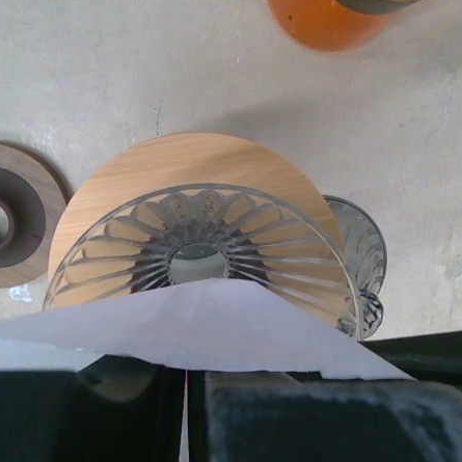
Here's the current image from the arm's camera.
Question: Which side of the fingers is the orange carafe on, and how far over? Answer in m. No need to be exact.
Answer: 0.07 m to the right, more or less.

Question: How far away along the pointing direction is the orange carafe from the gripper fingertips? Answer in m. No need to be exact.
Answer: 0.18 m.

